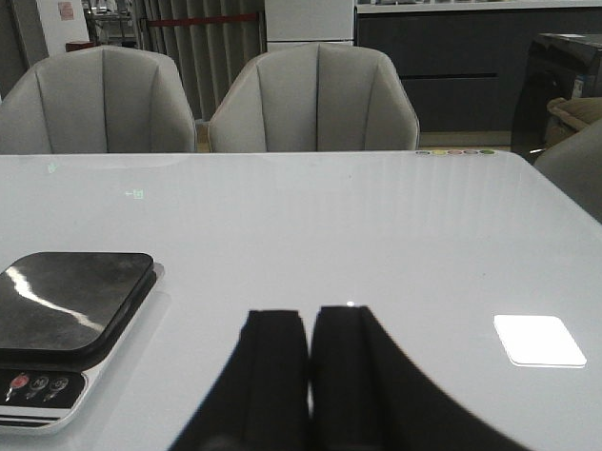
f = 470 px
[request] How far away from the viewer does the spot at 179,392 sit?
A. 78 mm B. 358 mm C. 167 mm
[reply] B. 358 mm
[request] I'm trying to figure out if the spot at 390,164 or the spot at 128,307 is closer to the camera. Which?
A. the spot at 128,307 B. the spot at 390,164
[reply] A. the spot at 128,307
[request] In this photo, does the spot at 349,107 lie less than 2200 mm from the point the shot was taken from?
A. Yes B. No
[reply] A. Yes
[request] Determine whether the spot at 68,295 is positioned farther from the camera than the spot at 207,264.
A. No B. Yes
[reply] A. No
